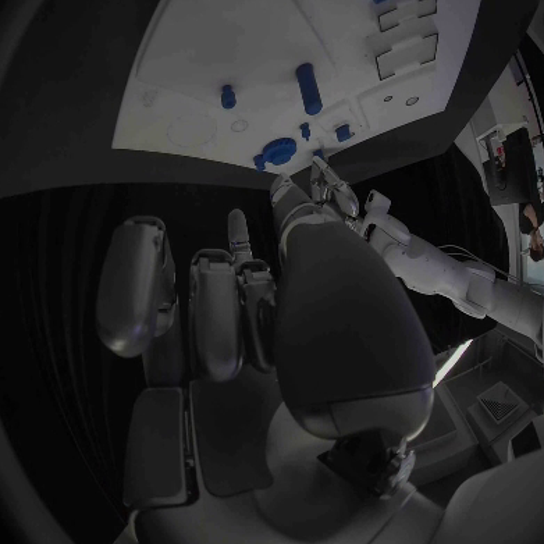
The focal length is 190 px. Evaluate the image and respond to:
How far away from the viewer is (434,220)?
3.009 feet

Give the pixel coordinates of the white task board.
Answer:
(234,27)

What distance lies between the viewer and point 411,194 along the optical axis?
3.115 feet

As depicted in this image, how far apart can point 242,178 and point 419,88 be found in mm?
376

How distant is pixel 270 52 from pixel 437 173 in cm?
143.0

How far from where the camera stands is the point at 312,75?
0.125 meters

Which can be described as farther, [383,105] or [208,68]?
[383,105]

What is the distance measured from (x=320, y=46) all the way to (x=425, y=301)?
1.366 meters

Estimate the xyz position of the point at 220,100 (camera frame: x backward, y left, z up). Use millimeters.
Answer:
(-147, 53, 132)

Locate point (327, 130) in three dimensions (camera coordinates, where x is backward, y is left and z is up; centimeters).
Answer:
(-25.5, -8.9, 18.2)

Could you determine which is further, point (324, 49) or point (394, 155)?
point (394, 155)

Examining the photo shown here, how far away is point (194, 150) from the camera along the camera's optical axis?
0.241 metres

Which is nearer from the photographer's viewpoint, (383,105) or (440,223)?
(383,105)

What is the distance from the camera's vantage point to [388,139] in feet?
1.095

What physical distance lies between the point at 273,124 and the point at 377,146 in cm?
30.7

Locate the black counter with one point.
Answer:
[70,164]

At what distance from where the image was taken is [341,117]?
22.3 centimetres

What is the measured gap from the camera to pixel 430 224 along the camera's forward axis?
0.928 meters

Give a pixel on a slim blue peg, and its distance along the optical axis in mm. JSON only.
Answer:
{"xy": [310, 86], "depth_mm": 126}

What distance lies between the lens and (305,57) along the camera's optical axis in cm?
11.5
